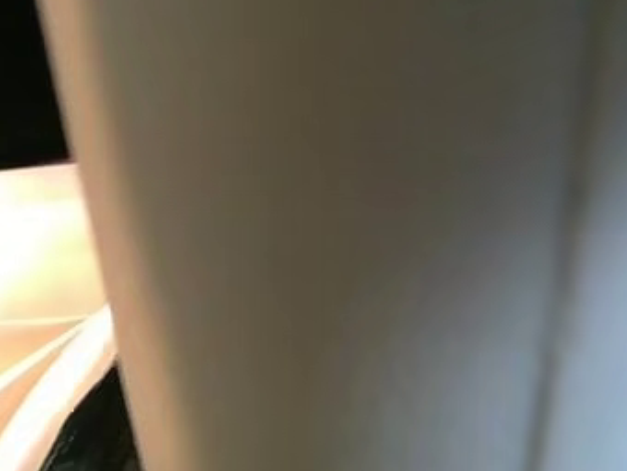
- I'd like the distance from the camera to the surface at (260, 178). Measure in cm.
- Approximately 5 cm.
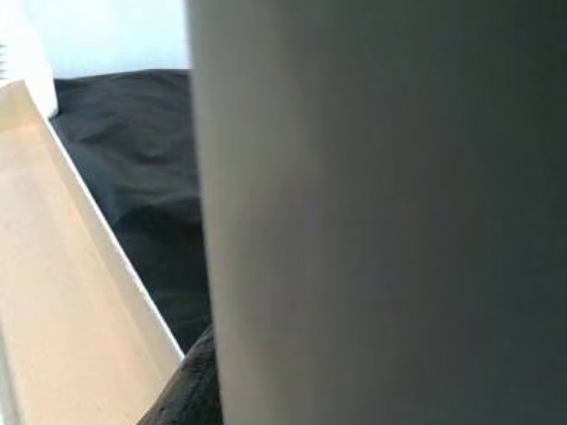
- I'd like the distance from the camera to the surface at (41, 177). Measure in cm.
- Approximately 38 cm.
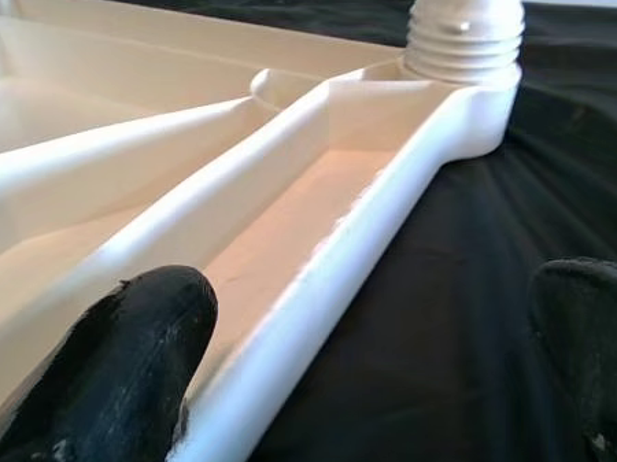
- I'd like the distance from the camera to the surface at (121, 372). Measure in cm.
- Approximately 7 cm.
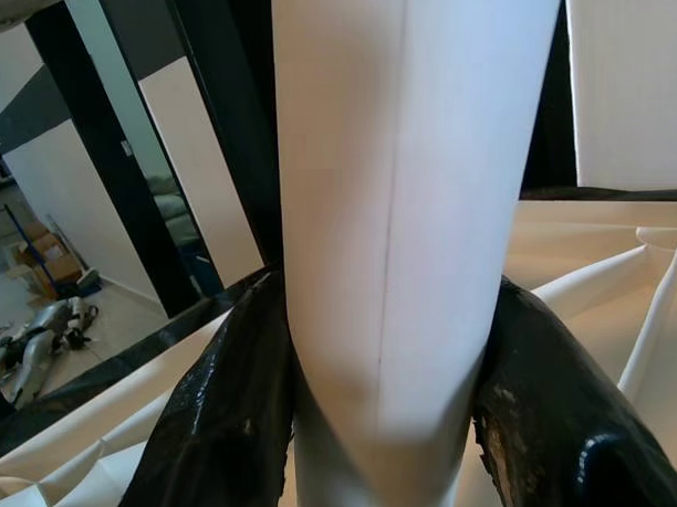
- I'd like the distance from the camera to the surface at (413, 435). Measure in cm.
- Approximately 7 cm.
